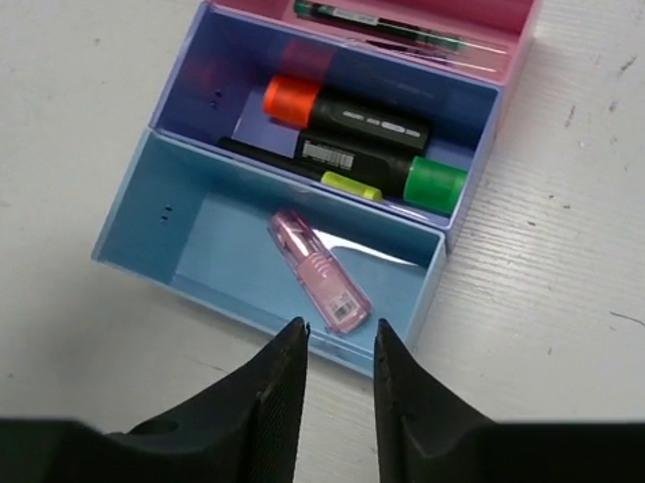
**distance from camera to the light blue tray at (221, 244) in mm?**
343 mm

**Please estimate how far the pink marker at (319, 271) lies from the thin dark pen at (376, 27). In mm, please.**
156 mm

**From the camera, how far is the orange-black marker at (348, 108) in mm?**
321 mm

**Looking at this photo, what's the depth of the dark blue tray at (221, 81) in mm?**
325 mm

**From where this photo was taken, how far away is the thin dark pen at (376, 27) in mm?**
335 mm

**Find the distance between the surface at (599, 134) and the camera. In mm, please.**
301 mm

